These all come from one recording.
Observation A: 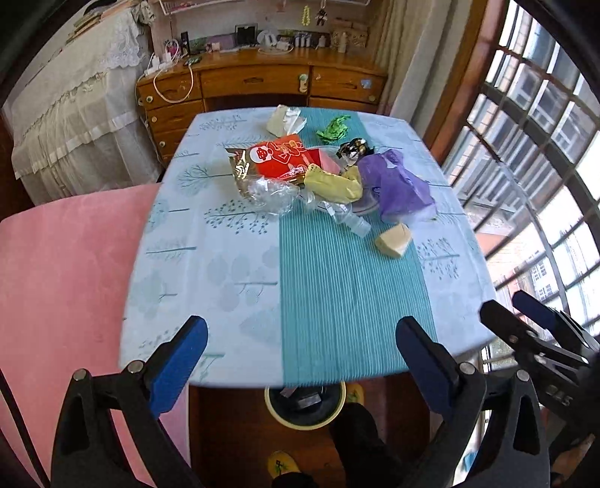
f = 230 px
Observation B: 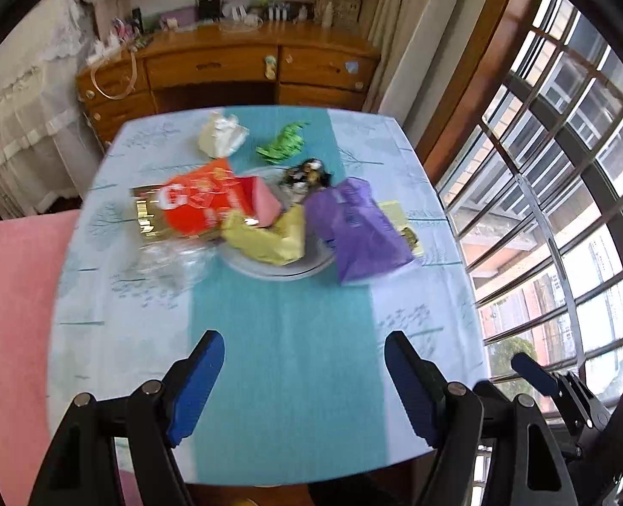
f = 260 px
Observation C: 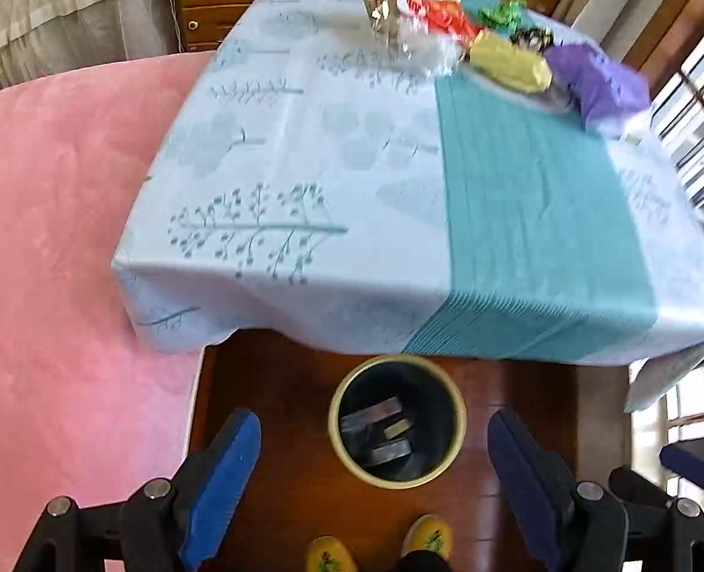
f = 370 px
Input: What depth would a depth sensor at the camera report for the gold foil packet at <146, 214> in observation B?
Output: 11.7 inches
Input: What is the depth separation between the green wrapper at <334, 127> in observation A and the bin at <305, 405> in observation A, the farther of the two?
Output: 11.3 inches
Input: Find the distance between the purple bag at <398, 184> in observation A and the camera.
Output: 13.2 inches
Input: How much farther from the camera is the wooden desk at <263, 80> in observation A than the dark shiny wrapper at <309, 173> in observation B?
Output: 17.1 inches
